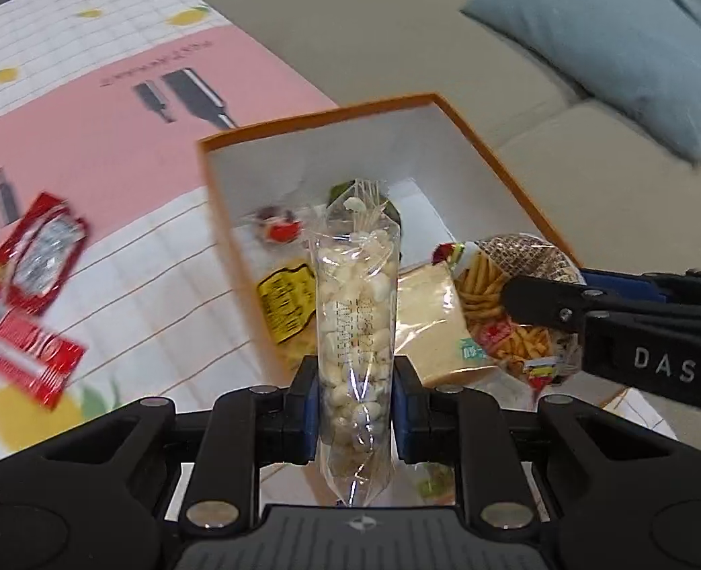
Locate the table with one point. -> (x=103, y=137)
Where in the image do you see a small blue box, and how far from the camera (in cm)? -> There isn't a small blue box in this view.
